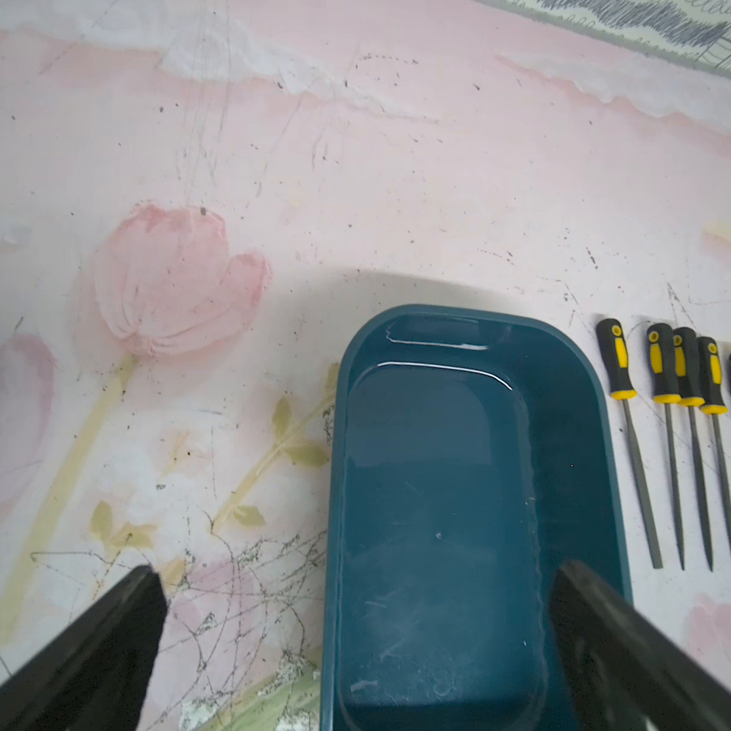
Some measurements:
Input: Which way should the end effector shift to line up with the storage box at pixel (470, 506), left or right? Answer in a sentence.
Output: The storage box at pixel (470, 506) is positioned to the gripper's right.
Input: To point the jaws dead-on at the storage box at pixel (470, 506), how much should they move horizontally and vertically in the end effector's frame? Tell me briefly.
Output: You'd move 0.077 m to the right and 0.124 m down.
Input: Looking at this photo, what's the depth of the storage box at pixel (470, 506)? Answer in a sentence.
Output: The range from the camera to the storage box at pixel (470, 506) is 0.280 m.
